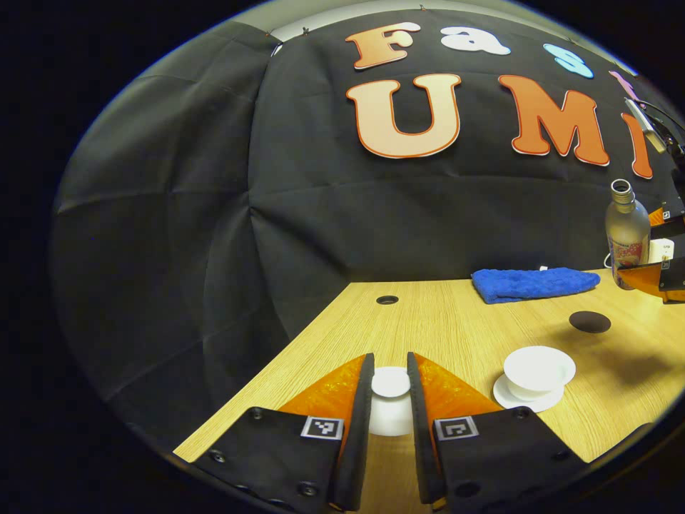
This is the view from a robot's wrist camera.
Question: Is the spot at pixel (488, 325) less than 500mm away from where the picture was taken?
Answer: Yes

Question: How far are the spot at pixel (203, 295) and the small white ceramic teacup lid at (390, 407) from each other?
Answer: About 547mm.

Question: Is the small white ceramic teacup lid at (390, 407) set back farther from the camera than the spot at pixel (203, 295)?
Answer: No

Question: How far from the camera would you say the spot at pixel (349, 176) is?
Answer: Maybe 594mm.

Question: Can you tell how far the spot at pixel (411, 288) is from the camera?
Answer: The camera is 612mm from the spot at pixel (411, 288).

